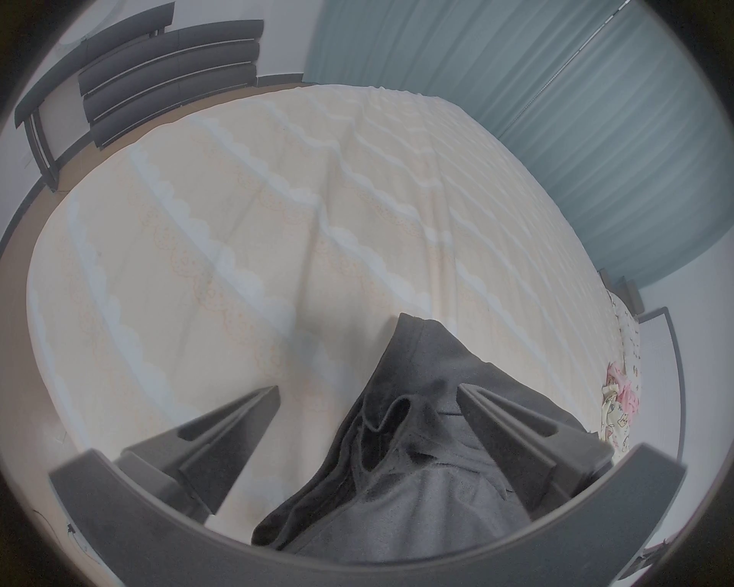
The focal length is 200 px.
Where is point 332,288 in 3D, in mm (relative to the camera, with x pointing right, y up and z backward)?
(-21, 3, -127)

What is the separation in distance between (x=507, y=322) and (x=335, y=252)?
187 mm

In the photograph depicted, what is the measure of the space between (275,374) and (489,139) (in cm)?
100.3

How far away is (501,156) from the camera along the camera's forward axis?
1.728ft

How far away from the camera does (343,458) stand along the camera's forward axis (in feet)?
0.28

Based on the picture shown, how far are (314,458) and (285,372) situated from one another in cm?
4.9

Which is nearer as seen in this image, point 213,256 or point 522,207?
point 213,256

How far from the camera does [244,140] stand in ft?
0.47

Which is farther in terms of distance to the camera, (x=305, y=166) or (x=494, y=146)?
(x=494, y=146)

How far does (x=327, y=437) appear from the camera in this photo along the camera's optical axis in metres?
0.09

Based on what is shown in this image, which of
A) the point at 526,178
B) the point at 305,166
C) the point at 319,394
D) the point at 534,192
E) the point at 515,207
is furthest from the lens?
the point at 526,178

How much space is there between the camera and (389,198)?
7.28 inches

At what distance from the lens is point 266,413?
77mm

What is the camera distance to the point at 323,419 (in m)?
0.10

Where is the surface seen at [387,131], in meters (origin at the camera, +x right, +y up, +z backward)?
(0.033, 0.251, -0.254)

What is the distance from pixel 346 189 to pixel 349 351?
5.54 inches

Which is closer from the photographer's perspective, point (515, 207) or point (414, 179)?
point (414, 179)

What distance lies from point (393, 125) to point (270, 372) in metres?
0.38

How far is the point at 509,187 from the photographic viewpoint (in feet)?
1.23

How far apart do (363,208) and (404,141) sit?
19.4 centimetres

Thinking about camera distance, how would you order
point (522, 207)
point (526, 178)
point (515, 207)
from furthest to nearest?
point (526, 178), point (522, 207), point (515, 207)

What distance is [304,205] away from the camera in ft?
0.46

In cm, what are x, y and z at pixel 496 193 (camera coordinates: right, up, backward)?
(24.9, 19.0, -31.2)
